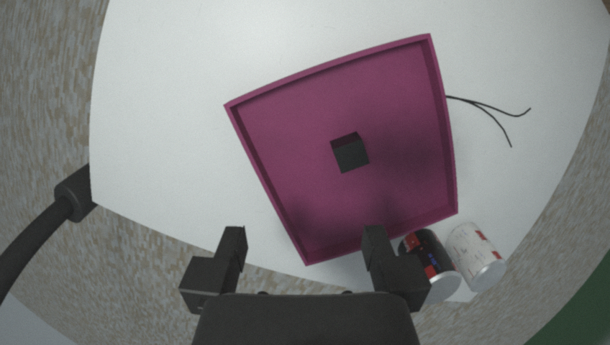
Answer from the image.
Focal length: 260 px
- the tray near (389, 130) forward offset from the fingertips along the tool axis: 0.184 metres
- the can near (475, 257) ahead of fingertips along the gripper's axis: 0.106 metres
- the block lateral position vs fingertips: right by 0.054 metres
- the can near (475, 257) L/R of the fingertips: right
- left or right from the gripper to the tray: right
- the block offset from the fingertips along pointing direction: 0.150 metres
